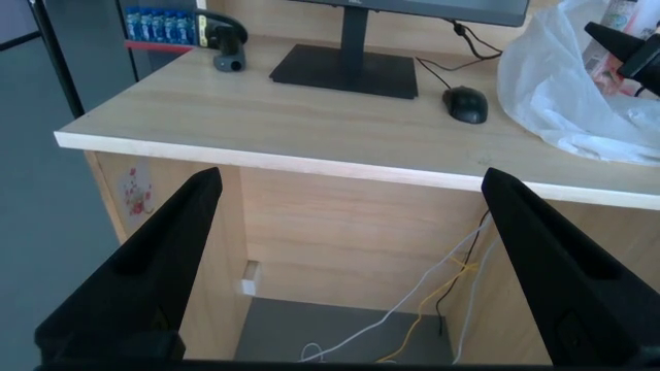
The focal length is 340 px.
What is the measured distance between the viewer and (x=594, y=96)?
39.8cm

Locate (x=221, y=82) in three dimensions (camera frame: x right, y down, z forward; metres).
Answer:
(-0.156, -0.158, 0.488)

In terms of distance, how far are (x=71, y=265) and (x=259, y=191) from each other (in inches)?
39.00

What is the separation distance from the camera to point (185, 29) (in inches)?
47.90

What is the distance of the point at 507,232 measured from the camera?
0.114m

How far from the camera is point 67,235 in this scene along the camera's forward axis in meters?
1.450

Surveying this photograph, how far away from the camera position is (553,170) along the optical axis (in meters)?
0.363

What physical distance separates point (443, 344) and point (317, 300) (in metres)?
0.464

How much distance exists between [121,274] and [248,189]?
887mm

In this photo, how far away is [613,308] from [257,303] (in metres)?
1.274

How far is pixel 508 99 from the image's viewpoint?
18.70 inches

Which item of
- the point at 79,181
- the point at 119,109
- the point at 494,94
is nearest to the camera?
the point at 119,109

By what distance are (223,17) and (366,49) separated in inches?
11.27

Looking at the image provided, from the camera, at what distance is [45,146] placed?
1.841 m

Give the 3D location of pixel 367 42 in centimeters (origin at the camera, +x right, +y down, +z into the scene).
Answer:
(8.3, -32.1, 72.2)

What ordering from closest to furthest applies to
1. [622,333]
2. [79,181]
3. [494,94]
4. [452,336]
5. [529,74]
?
1. [622,333]
2. [529,74]
3. [494,94]
4. [452,336]
5. [79,181]

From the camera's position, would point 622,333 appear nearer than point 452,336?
Yes

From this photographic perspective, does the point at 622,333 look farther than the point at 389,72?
No

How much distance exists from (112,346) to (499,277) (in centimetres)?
99.8

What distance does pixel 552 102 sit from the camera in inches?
16.90

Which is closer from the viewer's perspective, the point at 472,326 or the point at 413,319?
the point at 472,326

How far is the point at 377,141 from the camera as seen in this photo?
1.258ft

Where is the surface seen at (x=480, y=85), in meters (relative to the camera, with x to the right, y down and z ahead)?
(0.260, -0.185, 0.580)
